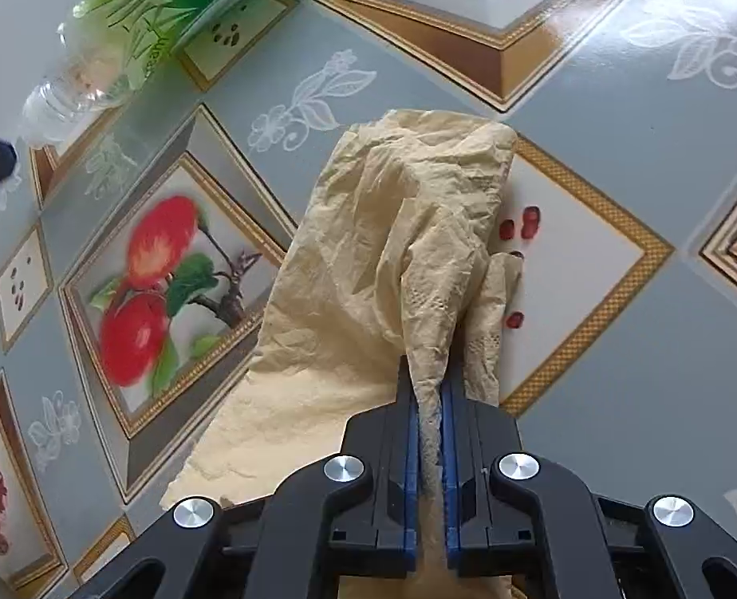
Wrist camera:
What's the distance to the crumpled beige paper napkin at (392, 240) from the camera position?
12.1 centimeters
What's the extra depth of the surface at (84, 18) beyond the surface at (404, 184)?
8.6 centimeters
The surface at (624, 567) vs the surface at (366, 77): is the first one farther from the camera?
no
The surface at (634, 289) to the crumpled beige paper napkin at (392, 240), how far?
6.3 centimeters
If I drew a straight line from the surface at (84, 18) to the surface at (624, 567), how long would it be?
31.8 centimeters
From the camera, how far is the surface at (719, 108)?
10.7 centimeters
